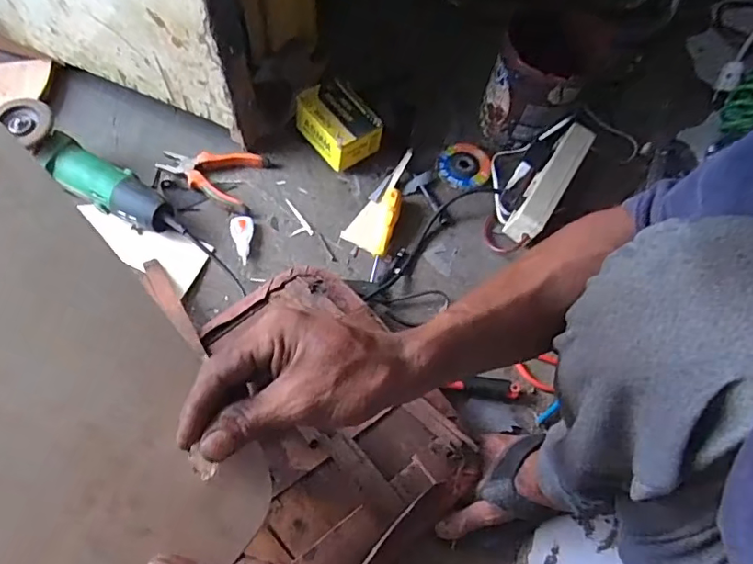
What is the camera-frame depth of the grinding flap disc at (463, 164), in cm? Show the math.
Opposite edges: (435, 167), (491, 167)
Actual span across the view ≈ 8.7 cm
Span in pixels = 491 − 435 = 56 px
Focal length ≈ 530 px
Distance from the camera = focal length × actual span / span in pixels = 530 × 8.7 / 56 = 82.3 cm
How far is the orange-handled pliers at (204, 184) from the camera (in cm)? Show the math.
Opposite edges: (156, 164), (246, 211)
Actual span across the view ≈ 15.2 cm
Span in pixels = √((246 − 156)² + (211 − 164)²) = 102 px
Distance from the camera = focal length × actual span / span in pixels = 530 × 15.2 / 102 = 79.0 cm
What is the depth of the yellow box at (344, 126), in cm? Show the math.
Opposite edges: (306, 89), (368, 158)
Actual span across the view ≈ 14.1 cm
Span in pixels = √((368 − 306)² + (158 − 89)²) = 93 px
Distance from the camera = focal length × actual span / span in pixels = 530 × 14.1 / 93 = 80.4 cm
